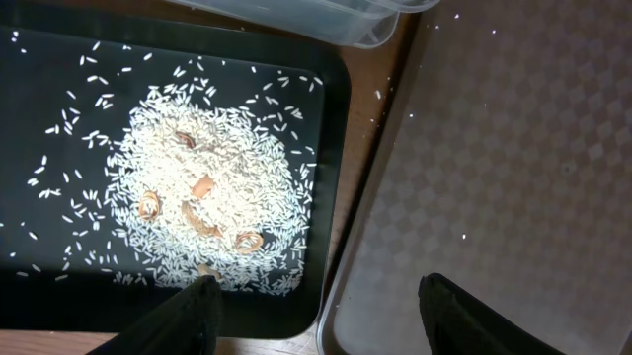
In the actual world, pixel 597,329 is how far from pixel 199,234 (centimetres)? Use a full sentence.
The direct distance between pixel 597,329 and pixel 199,234 works out to 35.4 cm.

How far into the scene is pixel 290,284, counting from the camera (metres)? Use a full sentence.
Along the camera's viewing axis, pixel 290,284 is 0.245 m out.

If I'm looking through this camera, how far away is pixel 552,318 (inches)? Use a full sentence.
The depth of pixel 552,318 is 10.9 in.

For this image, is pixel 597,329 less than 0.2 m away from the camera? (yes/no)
no

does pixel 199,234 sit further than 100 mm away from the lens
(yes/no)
yes

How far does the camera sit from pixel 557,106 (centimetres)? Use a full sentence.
The camera sees pixel 557,106 at a depth of 24.2 cm.

